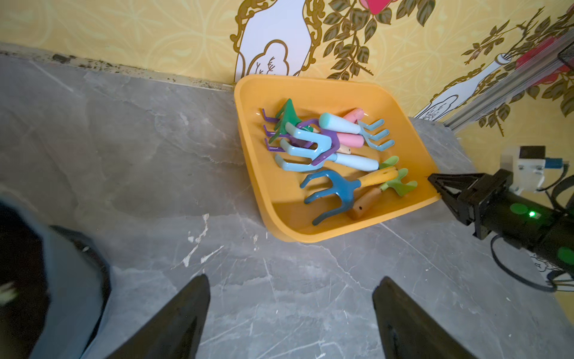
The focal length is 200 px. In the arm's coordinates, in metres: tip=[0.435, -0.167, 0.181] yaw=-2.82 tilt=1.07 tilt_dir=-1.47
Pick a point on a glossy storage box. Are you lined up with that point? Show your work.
Glossy storage box: at (317, 96)
Spot straight below the gripper: (233, 299)
Offset right in the picture ≈ 0.097 m
Offset up in the picture ≈ 0.293 m
Picture right, in the arm's axes = (cos(yaw), sin(yaw)) = (cos(-2.82), sin(-2.82)) = (-0.949, -0.316)
Picture up, in the arm's axes = (-sin(yaw), cos(yaw)) = (0.316, -0.949)
Move = offset right × picture right + offset up × picture up = 0.097 × (-0.949, -0.316) + 0.293 × (0.316, -0.949) = (0.001, -0.309) m
Goal = tip + move = (0.435, -0.167) + (0.001, -0.309) = (0.436, -0.476) m
Length of the move = √(0.001² + (-0.309)²) = 0.309 m
Lined up (within 0.02 m)? 0.309 ≥ 0.02, so no
